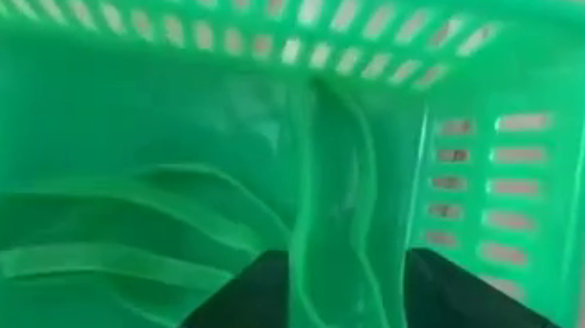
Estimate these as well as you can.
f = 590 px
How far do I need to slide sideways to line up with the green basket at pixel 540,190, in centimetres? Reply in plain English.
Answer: Taken left-right from the claw, the green basket at pixel 540,190 is located 3.7 centimetres right.
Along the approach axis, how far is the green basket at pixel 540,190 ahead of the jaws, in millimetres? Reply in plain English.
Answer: Depth-wise, along the approach, the green basket at pixel 540,190 lies in front of the fingers by 10 millimetres.
